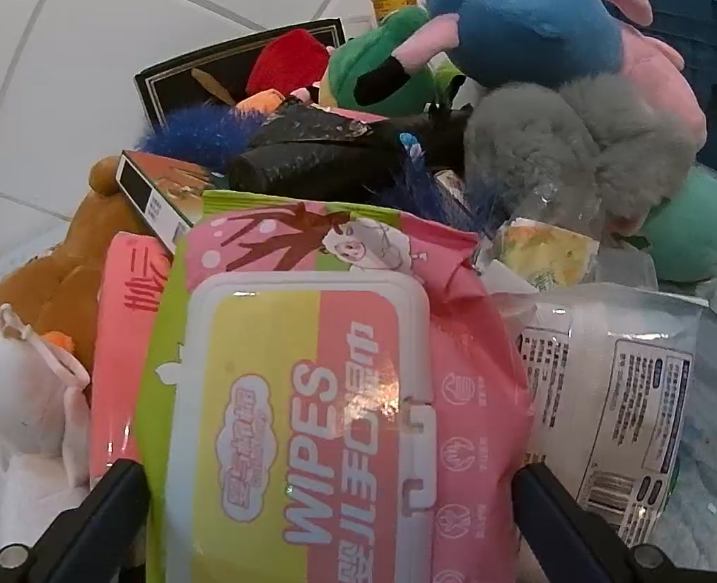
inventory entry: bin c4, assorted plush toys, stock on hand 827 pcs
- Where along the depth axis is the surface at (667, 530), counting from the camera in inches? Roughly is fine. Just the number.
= 5
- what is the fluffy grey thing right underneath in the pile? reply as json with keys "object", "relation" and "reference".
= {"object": "fluffy grey thing", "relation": "under", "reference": "blue and pink plush toy"}
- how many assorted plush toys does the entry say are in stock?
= the entry lists 827 pcs in stock.
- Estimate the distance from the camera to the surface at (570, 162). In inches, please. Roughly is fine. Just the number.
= 7
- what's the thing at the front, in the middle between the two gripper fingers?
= it's a pack of wipes with a plastic flip lid.
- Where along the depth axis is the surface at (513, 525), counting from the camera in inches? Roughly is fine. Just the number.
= 4
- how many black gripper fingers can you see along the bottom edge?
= two fingers
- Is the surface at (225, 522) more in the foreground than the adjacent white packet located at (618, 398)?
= Yes.
